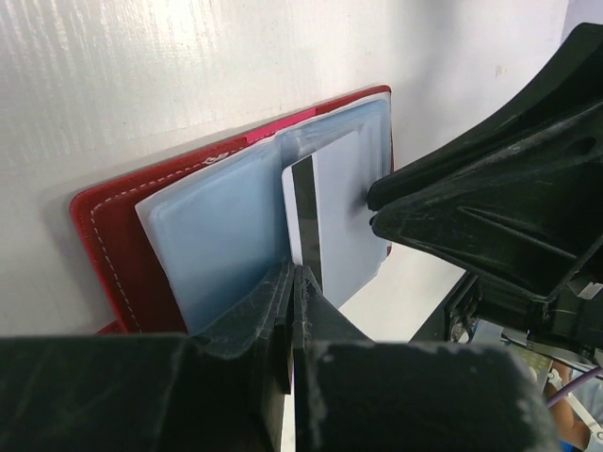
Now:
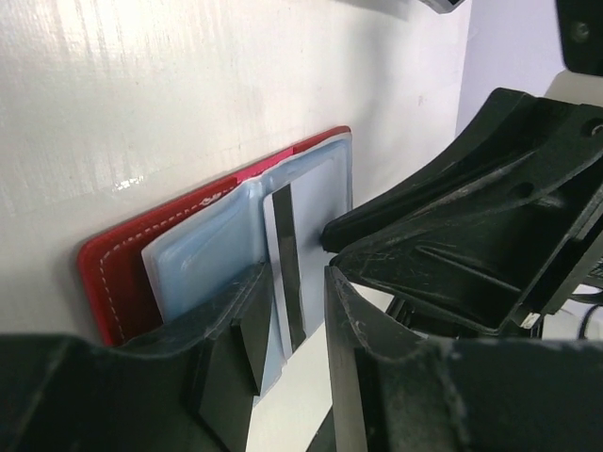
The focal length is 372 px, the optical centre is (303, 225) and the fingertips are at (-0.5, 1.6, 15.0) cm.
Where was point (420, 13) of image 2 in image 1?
out of view
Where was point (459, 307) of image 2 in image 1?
[507, 271]
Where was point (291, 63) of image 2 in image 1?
[337, 27]
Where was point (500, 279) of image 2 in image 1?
[554, 244]
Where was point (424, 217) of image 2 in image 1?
[467, 176]
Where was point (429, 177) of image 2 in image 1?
[484, 133]
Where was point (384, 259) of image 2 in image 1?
[423, 219]
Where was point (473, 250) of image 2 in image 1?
[525, 212]
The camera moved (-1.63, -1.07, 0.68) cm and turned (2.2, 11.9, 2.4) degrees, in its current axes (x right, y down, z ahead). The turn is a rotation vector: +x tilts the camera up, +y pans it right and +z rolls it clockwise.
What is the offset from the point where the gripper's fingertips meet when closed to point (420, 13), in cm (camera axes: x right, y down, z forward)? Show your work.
In image 1: out of view, so can't triangulate
Depth ≈ 30.5 cm
Right of the camera = (x - centre x) * depth / focal length = (420 - 303) * 30.5 / 372 = 9.6 cm
Down from the camera = (y - centre y) * depth / focal length = (13 - 225) * 30.5 / 372 = -17.4 cm
From the fingertips = (right, down, depth) - fingertips = (9.6, -17.4, 30.5) - (-0.5, 1.6, 15.0) = (10.1, -19.0, 15.5) cm
Between the fingers? no
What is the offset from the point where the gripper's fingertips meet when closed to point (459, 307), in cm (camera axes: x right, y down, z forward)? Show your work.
In image 1: (507, 271)
Lens distortion: small
Corrected for the turn = (507, 271) rotated by (-2.2, -11.9, -2.4) degrees = (418, 275)
Disparity in x = 418 - 459 = -41 px
Pixels from centre = 418 - 303 = 115 px
Depth = (focal length * move right - pixels from centre * move ahead) / disparity = (372 * (-1.63) - 115 * 0.68) / (-41) = (-606.36 - 78.2) / (-41) = -684.56 / (-41) = 16.7 cm
Right of the camera = (x - centre x) * depth / focal length = (459 - 303) * 16.7 / 372 = 7.0 cm
Down from the camera = (y - centre y) * depth / focal length = (307 - 225) * 16.7 / 372 = 3.7 cm
From the fingertips = (right, down, depth) - fingertips = (7.0, 3.7, 16.7) - (-0.5, 1.6, 15.0) = (7.5, 2.1, 1.7) cm
Between the fingers? no
